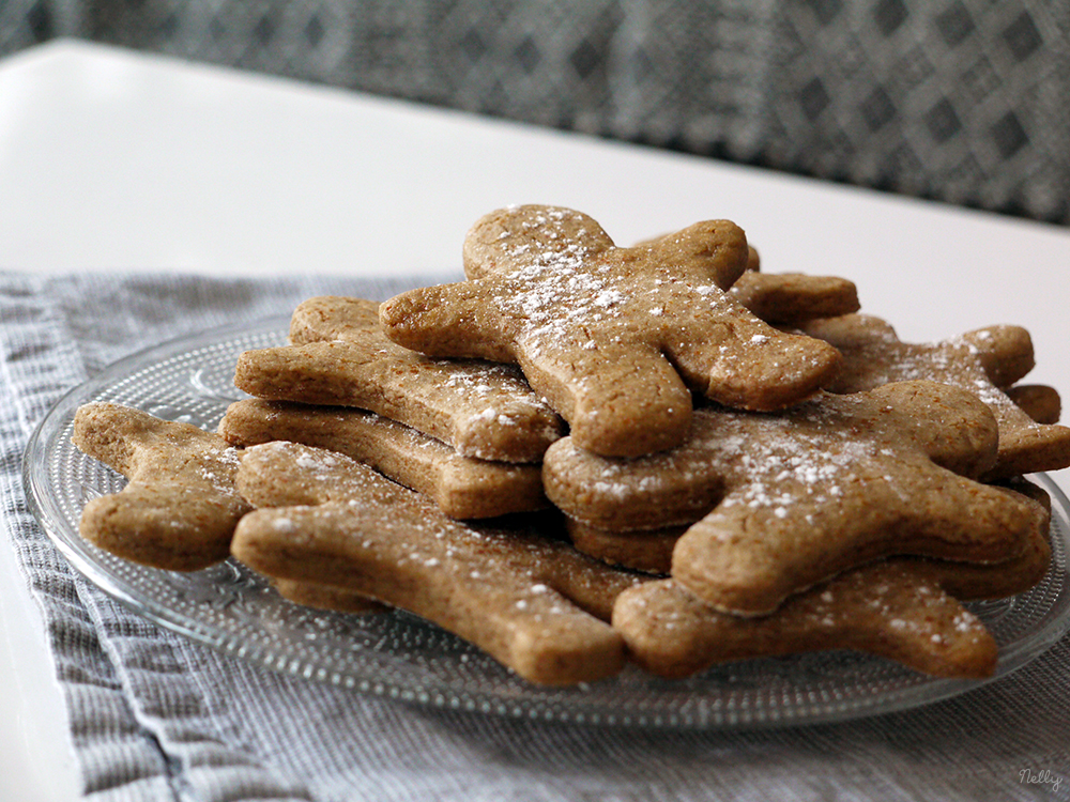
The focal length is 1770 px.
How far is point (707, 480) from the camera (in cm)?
32.3
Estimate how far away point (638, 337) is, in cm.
34.6
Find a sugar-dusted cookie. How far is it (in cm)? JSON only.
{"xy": [808, 492], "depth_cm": 32.2}
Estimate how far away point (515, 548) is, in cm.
32.9
